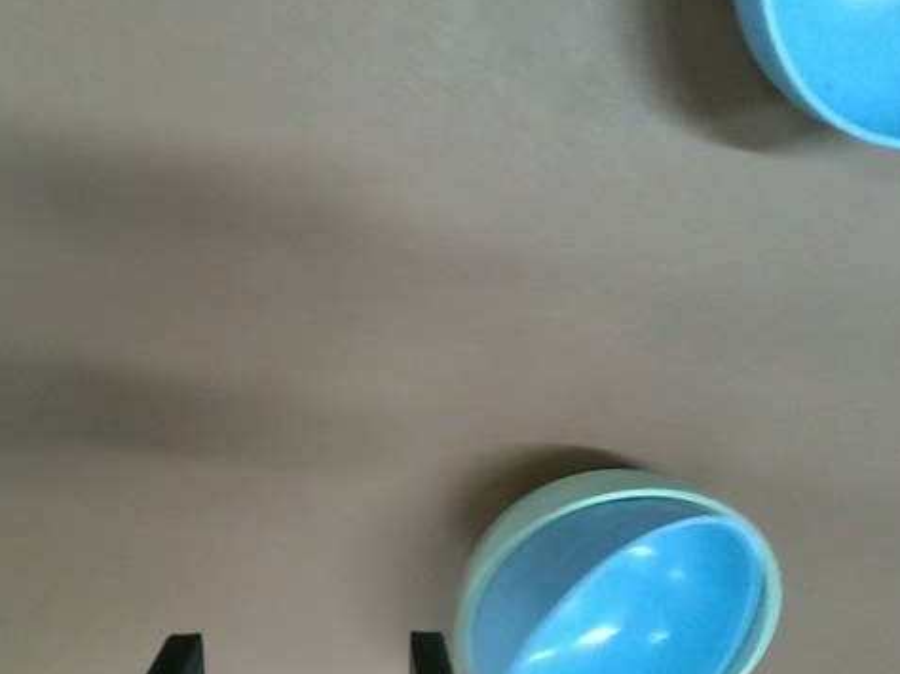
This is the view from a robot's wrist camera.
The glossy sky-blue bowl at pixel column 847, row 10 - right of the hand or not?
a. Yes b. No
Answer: a. Yes
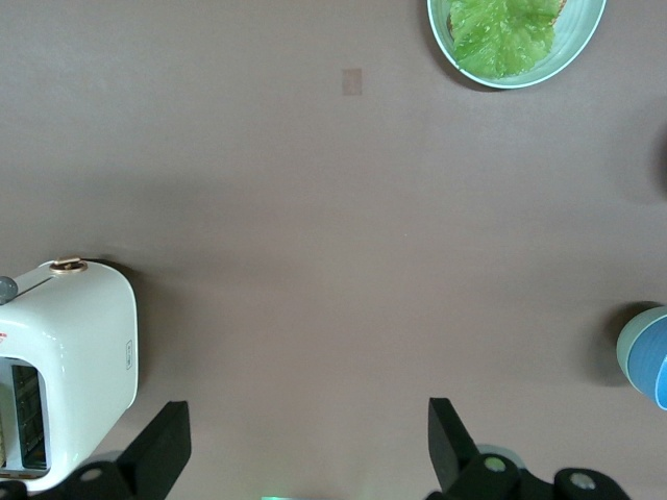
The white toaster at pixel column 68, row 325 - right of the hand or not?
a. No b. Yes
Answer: a. No
